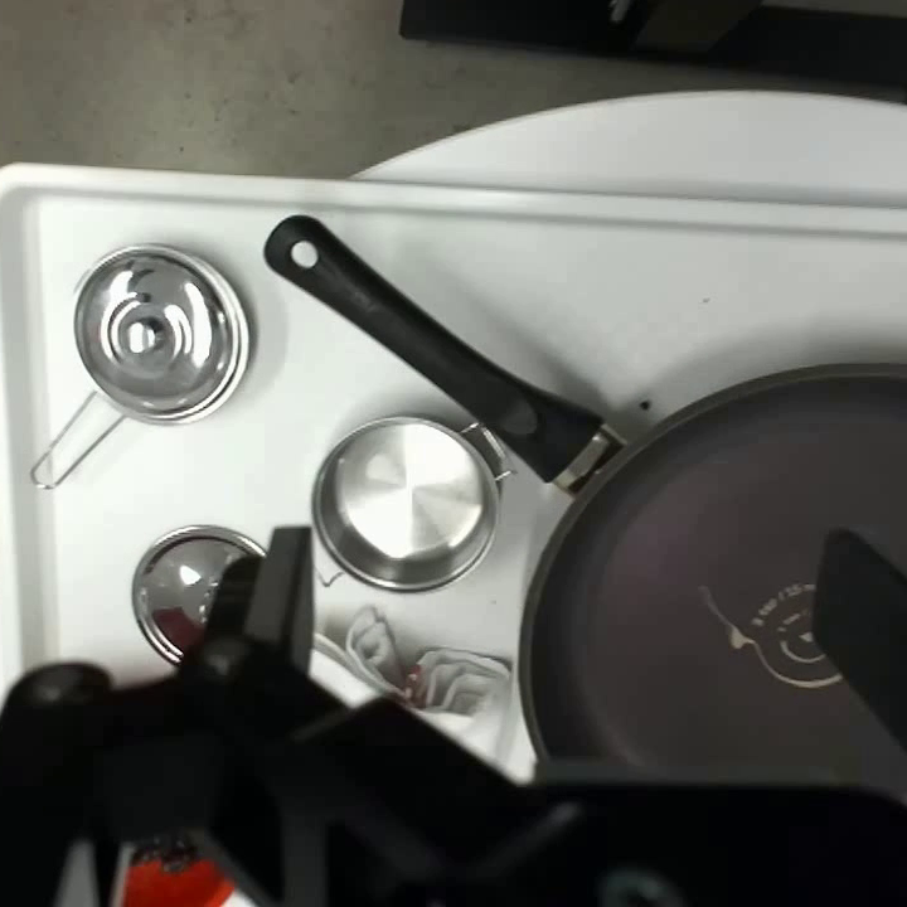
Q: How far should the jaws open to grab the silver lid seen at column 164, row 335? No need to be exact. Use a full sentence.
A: The real width of the silver lid seen at column 164, row 335 is roughly 0.10 metres.
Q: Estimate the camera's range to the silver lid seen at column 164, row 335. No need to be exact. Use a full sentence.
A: The scene depth at the silver lid seen at column 164, row 335 is 0.49 metres.
